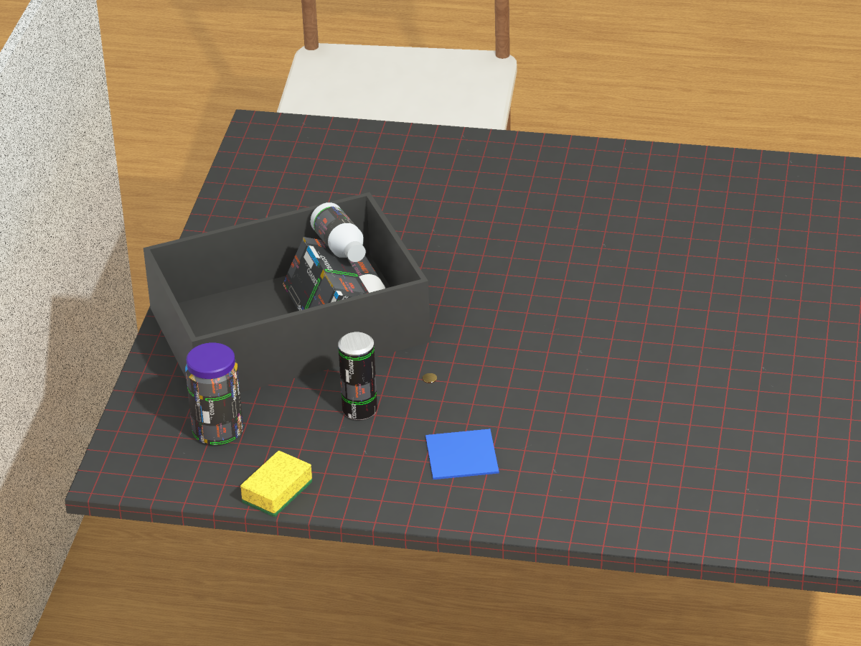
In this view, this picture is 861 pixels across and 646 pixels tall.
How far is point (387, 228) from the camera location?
13.379 feet

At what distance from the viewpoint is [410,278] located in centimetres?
401.9

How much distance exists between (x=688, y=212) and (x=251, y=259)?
73.8cm

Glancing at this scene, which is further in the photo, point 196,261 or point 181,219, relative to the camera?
point 181,219

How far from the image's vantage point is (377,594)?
452.4 centimetres

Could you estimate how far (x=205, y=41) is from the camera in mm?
6002

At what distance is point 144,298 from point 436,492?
1610mm

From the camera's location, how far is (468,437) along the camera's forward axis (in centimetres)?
384.5

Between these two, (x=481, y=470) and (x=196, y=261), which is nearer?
(x=481, y=470)

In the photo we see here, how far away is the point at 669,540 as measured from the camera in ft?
12.007

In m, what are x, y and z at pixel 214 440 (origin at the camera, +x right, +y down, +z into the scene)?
(-0.321, 0.175, 3.840)

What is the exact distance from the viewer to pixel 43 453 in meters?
4.435

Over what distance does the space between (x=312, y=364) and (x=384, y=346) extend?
11.8 cm

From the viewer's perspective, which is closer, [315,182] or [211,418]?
[211,418]

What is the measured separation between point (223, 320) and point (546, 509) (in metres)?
0.677

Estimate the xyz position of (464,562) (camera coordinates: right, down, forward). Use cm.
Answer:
(6.1, 42.6, 458.3)

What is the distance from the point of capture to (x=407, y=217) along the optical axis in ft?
14.112
